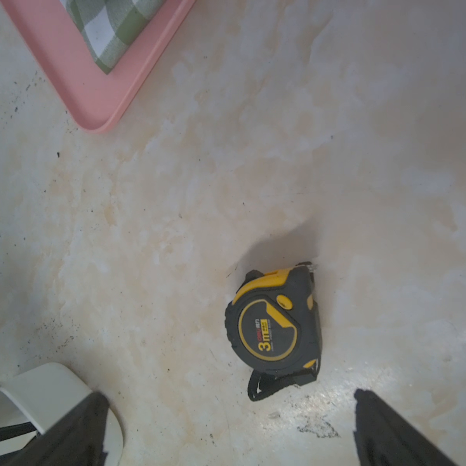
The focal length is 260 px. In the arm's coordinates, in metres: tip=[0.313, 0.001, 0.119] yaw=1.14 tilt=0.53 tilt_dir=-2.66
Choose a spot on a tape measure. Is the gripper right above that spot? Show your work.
Tape measure: pixel (273, 326)
Spot straight below the gripper: (284, 318)
Offset right in the picture ~ -0.007 m
Offset up in the picture ~ -0.006 m
Picture right, in the arm's axes = (cos(yaw), sin(yaw)) = (cos(1.14), sin(1.14)) = (0.418, 0.909)
Picture up, in the arm's axes = (-sin(yaw), cos(yaw)) = (-0.909, 0.418)
Move = offset right * picture right + offset up * picture up = -0.007 * (0.418, 0.909) + (-0.006) * (-0.909, 0.418) = (0.003, -0.009) m
New position = tip + move = (0.313, 0.001) + (0.003, -0.009) = (0.316, -0.008) m
Length of the move = sqrt(0.003**2 + (-0.009)**2) = 0.009 m
Lined up (within 0.02 m)? 0.009 < 0.02, so yes
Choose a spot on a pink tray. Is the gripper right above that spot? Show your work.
Pink tray: pixel (96, 96)
Spot straight below the gripper: (284, 318)
Offset right in the picture ~ -0.182 m
Offset up in the picture ~ 0.153 m
Picture right, in the arm's axes = (cos(yaw), sin(yaw)) = (cos(1.14), sin(1.14)) = (0.418, 0.909)
Picture up, in the arm's axes = (-sin(yaw), cos(yaw)) = (-0.909, 0.418)
Move = offset right * picture right + offset up * picture up = -0.182 * (0.418, 0.909) + 0.153 * (-0.909, 0.418) = (-0.215, -0.101) m
New position = tip + move = (0.313, 0.001) + (-0.215, -0.101) = (0.098, -0.100) m
Length of the move = sqrt((-0.215)**2 + (-0.101)**2) = 0.238 m
Lined up (within 0.02 m)? 0.238 >= 0.02, so no
